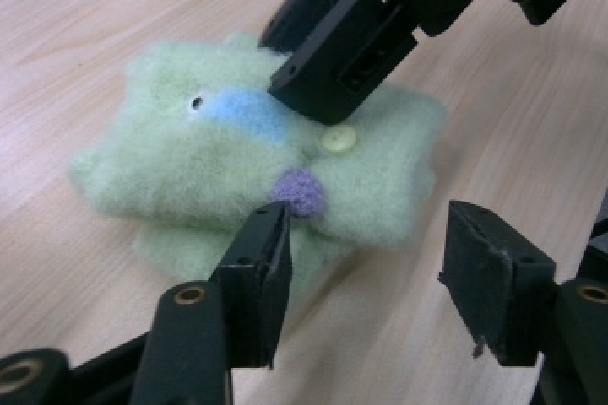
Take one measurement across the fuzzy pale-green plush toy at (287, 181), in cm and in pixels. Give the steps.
Real span ≈ 9.1 cm
Opposite edges: (111, 122), (415, 225)
Span in pixels = √((415 - 111)² + (225 - 122)²) = 321 px
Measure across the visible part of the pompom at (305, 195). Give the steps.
Real span ≈ 1.3 cm
Opposite edges: (279, 178), (322, 207)
Span in pixels = √((322 - 279)² + (207 - 178)²) = 52 px
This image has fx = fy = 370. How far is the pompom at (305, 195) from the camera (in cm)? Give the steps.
Depth = focal length × real span / span in pixels = 370 × 1.3 / 52 = 9.2 cm
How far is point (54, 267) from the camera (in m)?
0.13
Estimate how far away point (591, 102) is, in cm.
17.9
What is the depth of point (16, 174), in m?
0.15
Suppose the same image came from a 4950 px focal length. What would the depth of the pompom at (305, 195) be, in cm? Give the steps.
Depth = focal length × real span / span in pixels = 4950 × 1.3 / 52 = 123.8 cm
